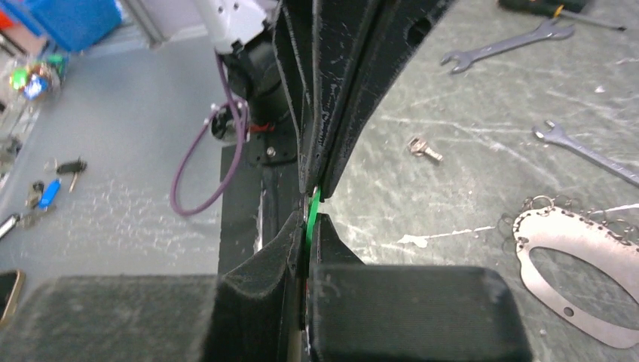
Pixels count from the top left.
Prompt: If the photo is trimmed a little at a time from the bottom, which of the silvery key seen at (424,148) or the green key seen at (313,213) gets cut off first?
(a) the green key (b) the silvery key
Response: (a)

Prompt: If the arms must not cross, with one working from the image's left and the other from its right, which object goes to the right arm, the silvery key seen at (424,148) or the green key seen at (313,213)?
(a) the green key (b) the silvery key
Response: (b)

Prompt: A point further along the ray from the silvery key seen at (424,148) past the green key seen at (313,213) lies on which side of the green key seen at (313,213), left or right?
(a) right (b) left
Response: (b)

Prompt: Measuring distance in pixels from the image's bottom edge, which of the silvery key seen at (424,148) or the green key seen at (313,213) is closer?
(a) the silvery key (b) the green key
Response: (b)

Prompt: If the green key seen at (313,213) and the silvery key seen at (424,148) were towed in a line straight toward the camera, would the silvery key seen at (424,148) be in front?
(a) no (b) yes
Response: (a)

